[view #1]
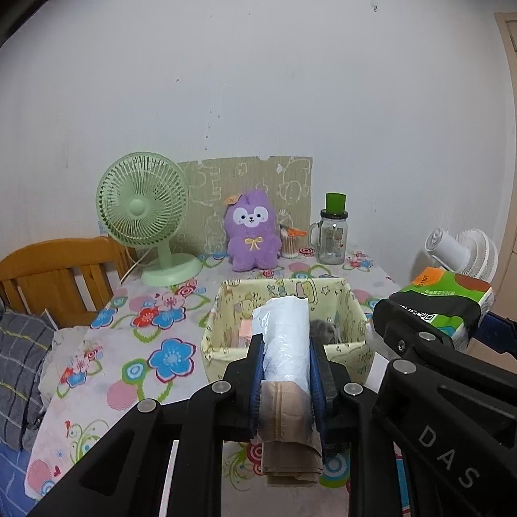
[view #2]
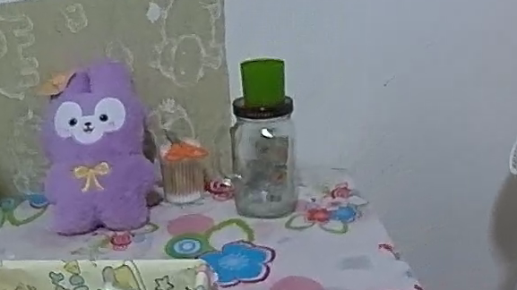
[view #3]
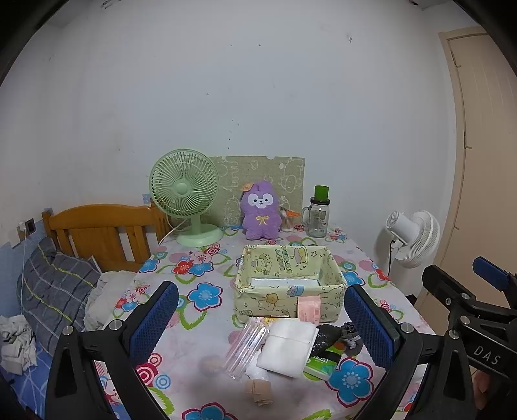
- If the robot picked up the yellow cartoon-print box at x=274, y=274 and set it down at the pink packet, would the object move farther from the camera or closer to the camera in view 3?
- Closer.
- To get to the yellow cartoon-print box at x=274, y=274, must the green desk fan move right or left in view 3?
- Right.
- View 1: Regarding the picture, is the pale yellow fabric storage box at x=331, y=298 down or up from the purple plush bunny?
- Down.
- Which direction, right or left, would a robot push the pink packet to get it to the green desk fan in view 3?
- Left.
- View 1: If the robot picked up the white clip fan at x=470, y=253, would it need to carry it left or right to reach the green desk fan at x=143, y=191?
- Left.
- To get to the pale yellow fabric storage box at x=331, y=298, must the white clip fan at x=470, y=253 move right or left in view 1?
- Left.
